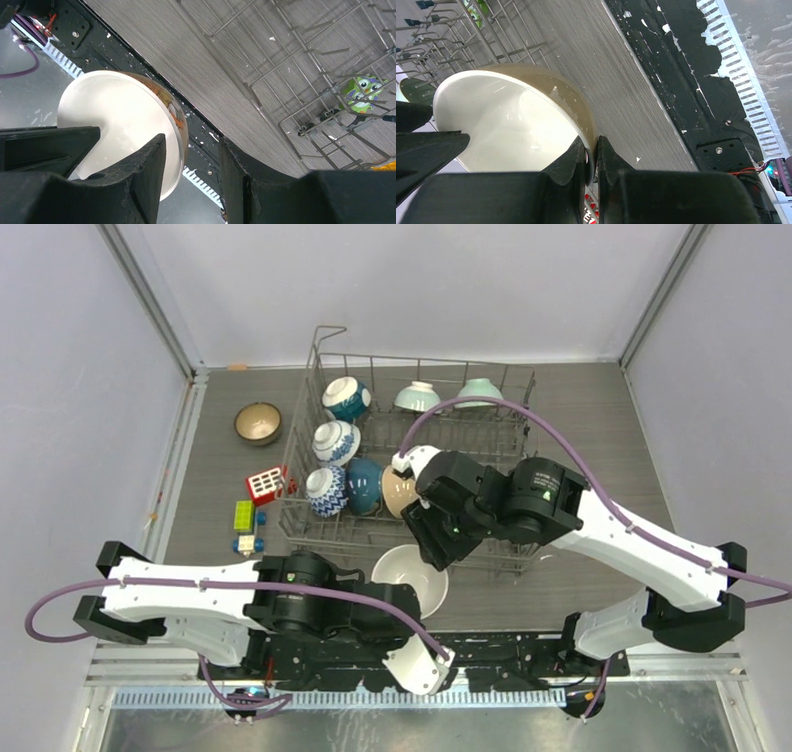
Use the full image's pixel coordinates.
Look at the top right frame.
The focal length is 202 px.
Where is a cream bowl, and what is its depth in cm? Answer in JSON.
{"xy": [512, 121], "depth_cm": 17.7}
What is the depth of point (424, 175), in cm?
12.8
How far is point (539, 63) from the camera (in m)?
0.42
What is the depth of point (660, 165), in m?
0.42
